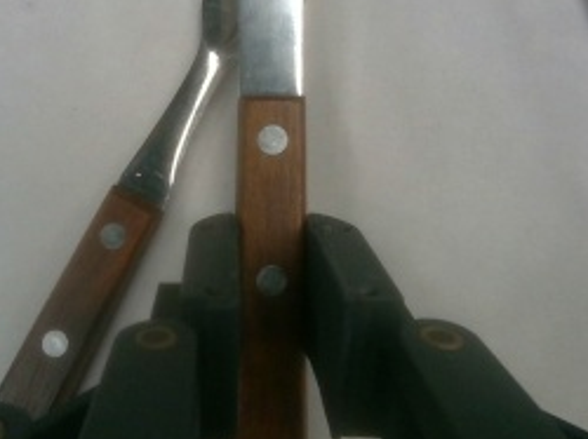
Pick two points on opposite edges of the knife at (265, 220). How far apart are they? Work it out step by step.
Physical size: about 1.1 cm
Edges: (241, 220), (302, 220)
Size in pixels = 302 - 241 = 61 px
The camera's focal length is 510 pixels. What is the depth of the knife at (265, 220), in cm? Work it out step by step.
Depth = focal length * physical size / size in pixels = 510 * 1.1 / 61 = 9.2 cm
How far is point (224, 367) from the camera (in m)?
0.070
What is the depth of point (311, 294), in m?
0.087
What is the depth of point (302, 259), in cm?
9.0
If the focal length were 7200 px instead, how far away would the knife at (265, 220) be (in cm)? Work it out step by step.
Depth = focal length * physical size / size in pixels = 7200 * 1.1 / 61 = 129.8 cm
